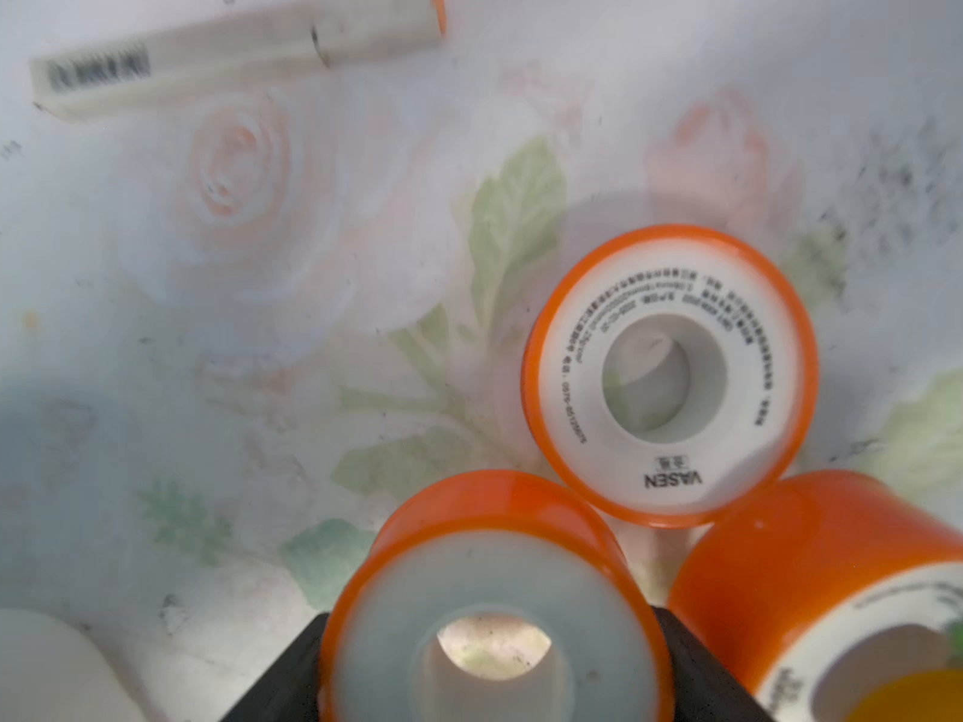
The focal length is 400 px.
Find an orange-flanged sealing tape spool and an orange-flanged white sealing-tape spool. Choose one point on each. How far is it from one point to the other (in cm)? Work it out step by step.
Orange-flanged sealing tape spool: at (830, 590), depth ≈ 7.8 cm
Orange-flanged white sealing-tape spool: at (678, 279), depth ≈ 10.4 cm
Gap across the image ≈ 6.5 cm
Depth gap = 10.4 - 7.8 = 2.6 cm
Distance = √(gap across the image² + depth gap²) = √(6.5² + 2.6²) = 7.0 cm
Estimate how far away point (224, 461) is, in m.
0.13
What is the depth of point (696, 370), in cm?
11.7
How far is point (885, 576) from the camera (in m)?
0.08
